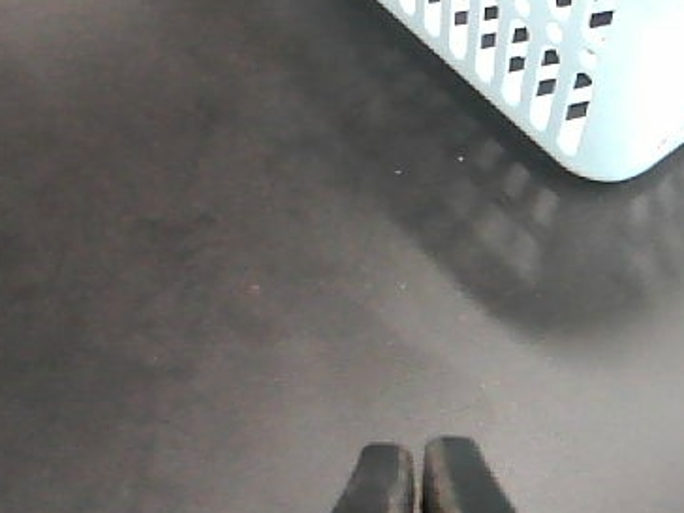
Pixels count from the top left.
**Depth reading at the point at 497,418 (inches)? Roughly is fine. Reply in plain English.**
The camera depth at the point at 497,418 is 13 inches.

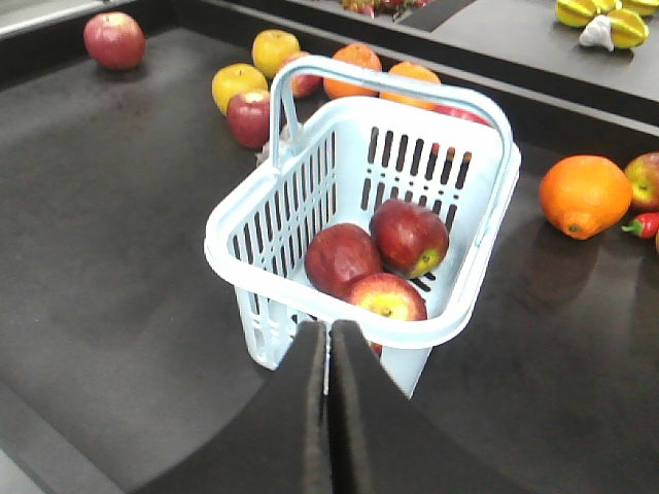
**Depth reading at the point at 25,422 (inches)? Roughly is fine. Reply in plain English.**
The camera depth at the point at 25,422 is 14 inches.

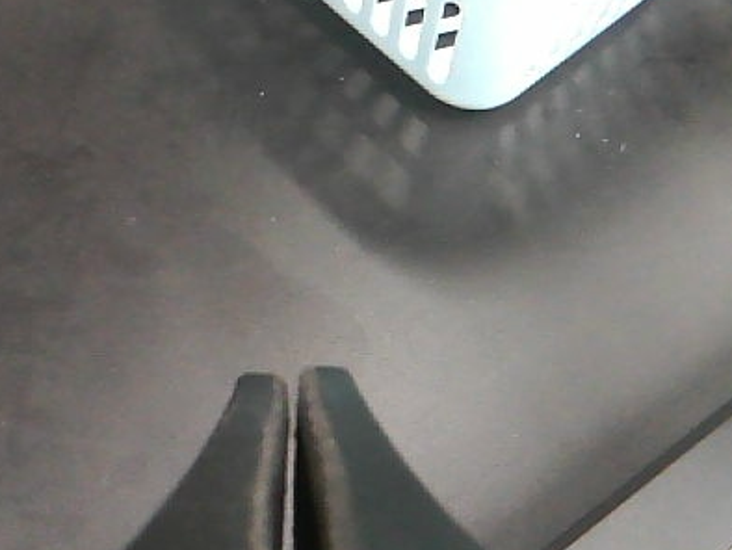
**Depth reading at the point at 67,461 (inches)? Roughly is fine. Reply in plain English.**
The camera depth at the point at 67,461 is 12 inches.

